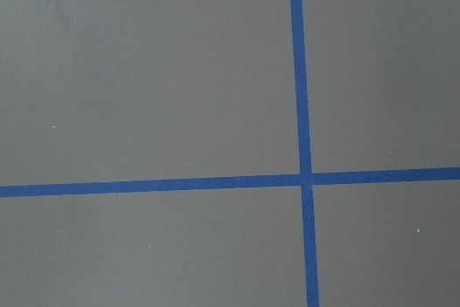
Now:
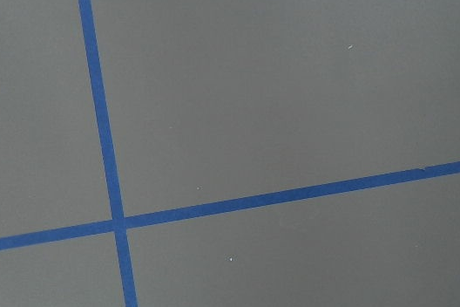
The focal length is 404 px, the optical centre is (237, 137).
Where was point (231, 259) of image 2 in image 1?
[417, 230]
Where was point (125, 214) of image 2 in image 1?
[313, 171]
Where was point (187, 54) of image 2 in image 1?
[392, 17]
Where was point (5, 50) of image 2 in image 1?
[217, 3]
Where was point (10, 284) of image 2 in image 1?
[197, 223]
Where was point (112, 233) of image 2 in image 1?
[299, 187]
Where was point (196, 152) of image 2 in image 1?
[392, 116]
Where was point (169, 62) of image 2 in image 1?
[373, 24]
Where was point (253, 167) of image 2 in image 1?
[451, 138]
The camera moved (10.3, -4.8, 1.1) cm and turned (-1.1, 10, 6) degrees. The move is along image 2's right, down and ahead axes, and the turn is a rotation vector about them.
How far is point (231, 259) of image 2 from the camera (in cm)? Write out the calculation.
Same point in image 1: (417, 230)
Lens distortion: small
Without the rotation = (417, 230) rotated by (1.1, -10, -6) degrees = (345, 202)
Disparity in x = 345 - 231 = 114 px
Pixels from centre = 345 - 237 = 108 px
Depth = (focal length × move right - pixels from centre × move ahead) / disparity = (404 × 10.3 - 108 × 1.1) / 114 = (4161.2 - 118.8) / 114 = 4042.4 / 114 = 35.5 cm
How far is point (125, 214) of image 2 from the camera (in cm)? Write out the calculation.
Same point in image 1: (313, 171)
Lens distortion: small
Without the rotation = (313, 171) rotated by (1.1, -10, -6) degrees = (244, 158)
Disparity in x = 244 - 125 = 119 px
Pixels from centre = 244 - 237 = 7 px
Depth = (focal length × move right - pixels from centre × move ahead) / disparity = (404 × 10.3 - 7 × 1.1) / 119 = (4161.2 - 7.7) / 119 = 4153.5 / 119 = 34.9 cm
